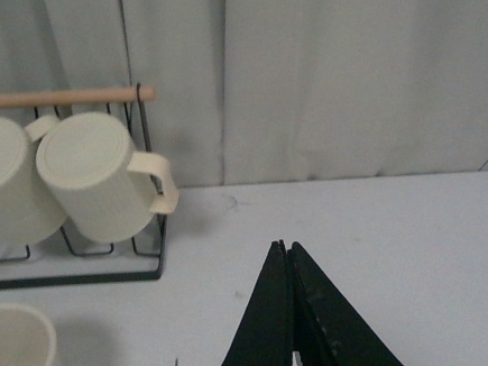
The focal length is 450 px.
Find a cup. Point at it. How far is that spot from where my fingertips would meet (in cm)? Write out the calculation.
Where the fingertips would meet: pixel (266, 250), depth ≈ 10.0 cm
Cup: pixel (90, 166), depth ≈ 33.7 cm
Ahead = object depth − fingertip depth = 33.7 − 10.0 = 23.7 cm
Right of the fingertips ≈ -11.5 cm
Down from the fingertips ≈ -1.0 cm
Total distance = √(ahead² + right² + down²) = √(23.7² + (-11.5)² + (-1.0)²) = 26.4 cm
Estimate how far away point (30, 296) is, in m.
0.425
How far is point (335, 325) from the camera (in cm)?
7.2
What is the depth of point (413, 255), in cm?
45.9
